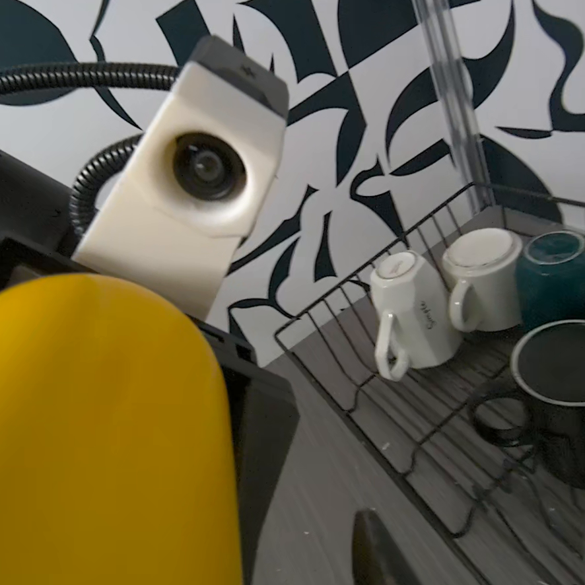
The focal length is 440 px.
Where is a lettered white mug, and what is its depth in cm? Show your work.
Location: (417, 323)
Opposite edges: (388, 255), (424, 368)
Apparent span = sqrt((424 - 388)^2 + (368 - 255)^2) = 119 px
True span ≈ 12.5 cm
Depth = focal length * true span / apparent span = 440 * 12.5 / 119 = 46.2 cm
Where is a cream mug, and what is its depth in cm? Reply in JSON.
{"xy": [482, 281], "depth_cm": 46.6}
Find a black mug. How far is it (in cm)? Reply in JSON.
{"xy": [571, 383], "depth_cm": 30.6}
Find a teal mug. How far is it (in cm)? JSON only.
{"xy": [558, 281], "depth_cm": 37.4}
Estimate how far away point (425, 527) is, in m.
0.400
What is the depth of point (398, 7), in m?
0.636
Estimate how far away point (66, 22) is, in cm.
52.0
